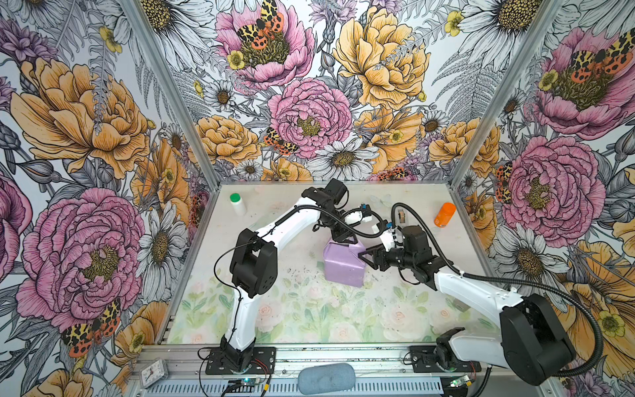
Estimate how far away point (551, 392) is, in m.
0.704
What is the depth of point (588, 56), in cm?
65.1
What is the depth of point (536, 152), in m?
0.805
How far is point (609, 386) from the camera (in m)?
0.598
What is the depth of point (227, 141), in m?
1.108
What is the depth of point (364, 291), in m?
0.895
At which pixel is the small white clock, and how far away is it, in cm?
(156, 372), 71.4 cm
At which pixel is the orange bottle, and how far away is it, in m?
(445, 212), 1.020 m
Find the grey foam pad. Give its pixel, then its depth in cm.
(335, 376), 69.7 cm
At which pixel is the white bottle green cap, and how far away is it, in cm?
(237, 202), 105.7 cm
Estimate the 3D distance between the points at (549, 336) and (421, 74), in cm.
84.2
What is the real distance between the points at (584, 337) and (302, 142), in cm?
109.7
